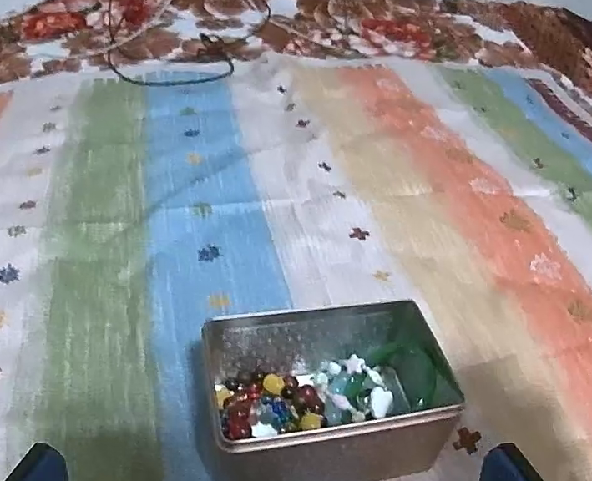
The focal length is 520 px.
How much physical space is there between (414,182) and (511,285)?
0.566 feet

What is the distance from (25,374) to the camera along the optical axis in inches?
12.85

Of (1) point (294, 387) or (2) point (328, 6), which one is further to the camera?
(2) point (328, 6)

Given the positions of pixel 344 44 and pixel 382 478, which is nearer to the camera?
pixel 382 478

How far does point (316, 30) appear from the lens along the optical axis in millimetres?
945

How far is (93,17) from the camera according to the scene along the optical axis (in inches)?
36.69

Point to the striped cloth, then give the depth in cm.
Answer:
(114,225), 47.7 cm

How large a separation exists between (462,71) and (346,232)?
1.916ft

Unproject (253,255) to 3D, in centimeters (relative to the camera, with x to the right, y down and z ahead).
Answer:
(-3.8, 1.3, 45.8)

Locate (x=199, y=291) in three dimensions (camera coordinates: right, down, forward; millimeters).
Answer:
(-80, 42, 418)

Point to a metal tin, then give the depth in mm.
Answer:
(331, 451), 259 mm

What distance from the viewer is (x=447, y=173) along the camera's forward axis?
60.0 cm

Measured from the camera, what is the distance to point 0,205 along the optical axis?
492 millimetres

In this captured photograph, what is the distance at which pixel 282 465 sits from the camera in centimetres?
25.7

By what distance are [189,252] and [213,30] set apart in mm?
623

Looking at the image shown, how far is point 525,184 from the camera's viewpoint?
2.003 feet

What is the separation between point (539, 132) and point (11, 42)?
97.7 centimetres

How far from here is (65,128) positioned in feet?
2.056

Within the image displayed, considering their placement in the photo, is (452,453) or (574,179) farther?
(574,179)
